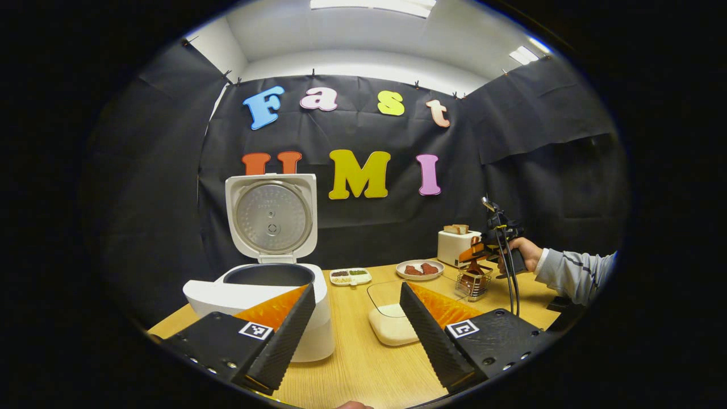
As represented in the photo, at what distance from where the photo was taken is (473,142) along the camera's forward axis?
3.191 feet

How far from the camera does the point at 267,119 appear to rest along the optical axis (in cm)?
74.8

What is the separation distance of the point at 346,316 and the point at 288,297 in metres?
0.327

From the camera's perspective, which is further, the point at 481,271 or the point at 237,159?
the point at 237,159

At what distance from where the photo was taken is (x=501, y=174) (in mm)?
877

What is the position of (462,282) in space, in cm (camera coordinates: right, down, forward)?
(26.6, 22.3, 39.5)

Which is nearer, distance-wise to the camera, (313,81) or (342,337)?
(342,337)

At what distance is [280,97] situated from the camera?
0.759 metres

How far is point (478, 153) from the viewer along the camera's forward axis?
0.970 meters

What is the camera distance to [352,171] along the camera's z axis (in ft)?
2.890

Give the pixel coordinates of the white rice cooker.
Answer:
(258,298)

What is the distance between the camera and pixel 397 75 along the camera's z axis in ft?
3.112

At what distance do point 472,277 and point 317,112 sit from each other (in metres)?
1.038

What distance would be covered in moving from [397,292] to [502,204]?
0.913 m

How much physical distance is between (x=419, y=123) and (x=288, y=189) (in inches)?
36.37

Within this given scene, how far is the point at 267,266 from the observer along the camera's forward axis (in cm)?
35.9

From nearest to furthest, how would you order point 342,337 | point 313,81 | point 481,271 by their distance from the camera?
point 342,337
point 481,271
point 313,81

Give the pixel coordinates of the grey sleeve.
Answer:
(573, 272)

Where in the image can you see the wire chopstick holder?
[473,283]

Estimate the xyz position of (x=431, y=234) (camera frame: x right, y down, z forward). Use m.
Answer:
(0.399, 0.167, 0.978)
